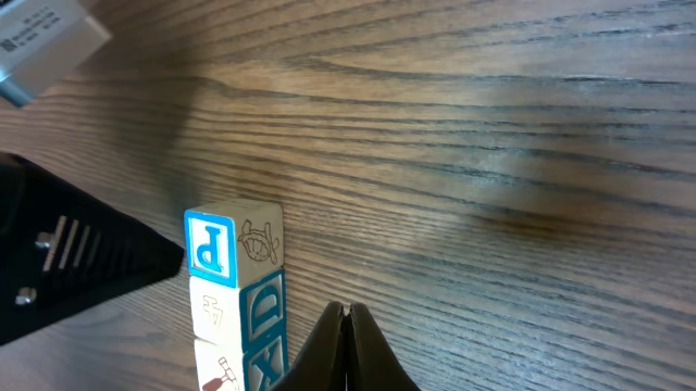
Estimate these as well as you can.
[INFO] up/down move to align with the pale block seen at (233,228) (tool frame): Up by 2 mm
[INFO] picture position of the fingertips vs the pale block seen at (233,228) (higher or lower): Lower
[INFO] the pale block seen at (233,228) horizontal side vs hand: Left
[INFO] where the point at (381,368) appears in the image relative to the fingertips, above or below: Below
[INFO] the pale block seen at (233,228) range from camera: 137 mm
